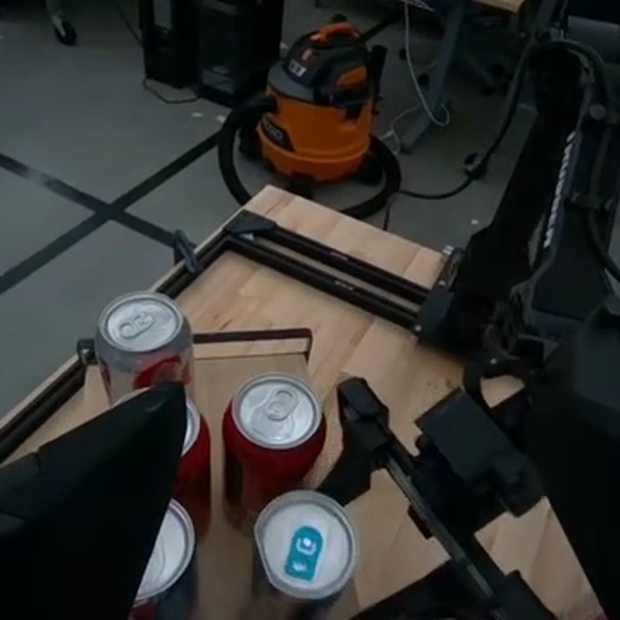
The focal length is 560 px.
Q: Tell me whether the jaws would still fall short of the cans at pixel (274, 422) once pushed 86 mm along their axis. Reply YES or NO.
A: YES
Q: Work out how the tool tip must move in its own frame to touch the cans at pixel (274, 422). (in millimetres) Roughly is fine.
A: left by 32, down by 119, forward by 195
